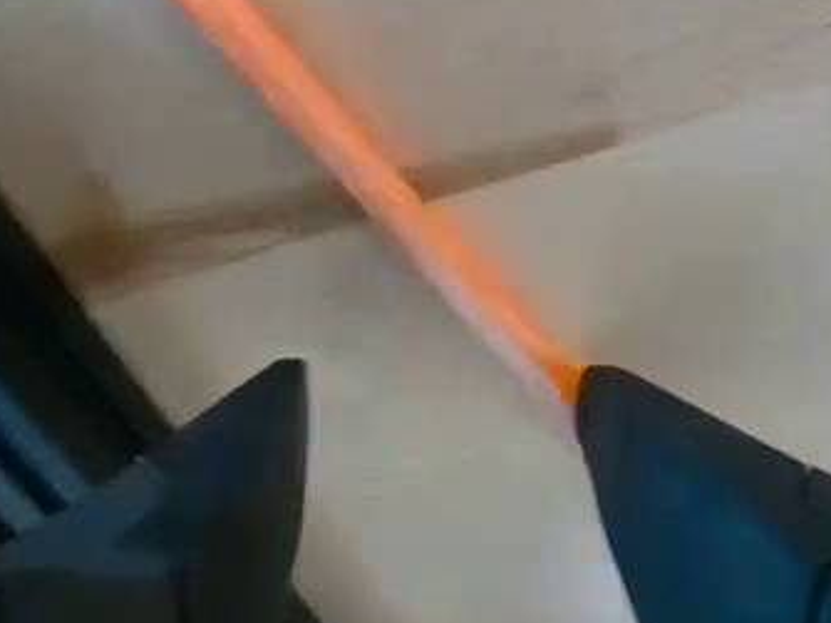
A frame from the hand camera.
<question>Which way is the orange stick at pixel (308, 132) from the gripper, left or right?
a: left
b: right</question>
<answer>a: left</answer>
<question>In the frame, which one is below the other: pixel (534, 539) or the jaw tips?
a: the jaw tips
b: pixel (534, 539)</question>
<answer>b: pixel (534, 539)</answer>
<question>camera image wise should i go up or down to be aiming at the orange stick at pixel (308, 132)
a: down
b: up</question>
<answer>b: up</answer>
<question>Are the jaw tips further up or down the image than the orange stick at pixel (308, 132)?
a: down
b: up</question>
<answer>a: down</answer>
